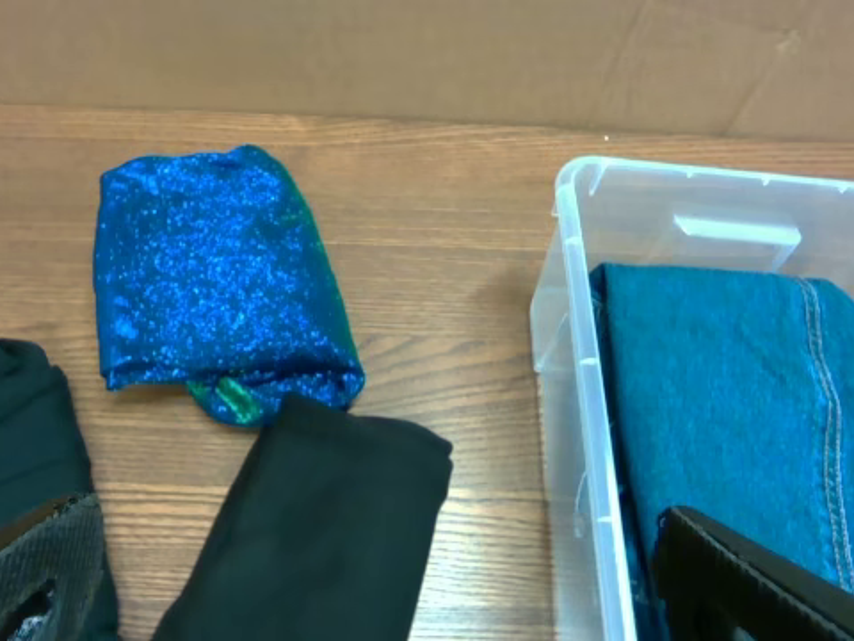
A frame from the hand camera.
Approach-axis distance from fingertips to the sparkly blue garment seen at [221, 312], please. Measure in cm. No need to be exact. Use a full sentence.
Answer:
Only counting the approach direction, the sparkly blue garment seen at [221, 312] is forward of the fingertip plane by 28 centimetres.
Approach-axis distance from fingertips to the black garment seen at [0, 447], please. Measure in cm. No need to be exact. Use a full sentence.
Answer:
Only counting the approach direction, the black garment seen at [0, 447] is forward of the fingertip plane by 22 centimetres.
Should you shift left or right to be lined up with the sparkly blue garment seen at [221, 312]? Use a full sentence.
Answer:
Compared with the jaws, the sparkly blue garment seen at [221, 312] is off to the left.
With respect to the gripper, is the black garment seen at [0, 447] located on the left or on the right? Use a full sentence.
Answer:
The black garment seen at [0, 447] is positioned to the gripper's left.
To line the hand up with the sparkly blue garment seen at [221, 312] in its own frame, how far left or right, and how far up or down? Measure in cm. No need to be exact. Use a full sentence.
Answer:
The in-plane displacement from the gripper axis to the sparkly blue garment seen at [221, 312] amounts to 10 centimetres left and 9 centimetres down.
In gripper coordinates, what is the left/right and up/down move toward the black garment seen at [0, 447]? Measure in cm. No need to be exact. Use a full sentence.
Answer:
Aligning the claw with the black garment seen at [0, 447] in the gripper's own frame takes 23 centimetres left and 16 centimetres down.
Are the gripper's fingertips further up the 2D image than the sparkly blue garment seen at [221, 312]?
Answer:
No.
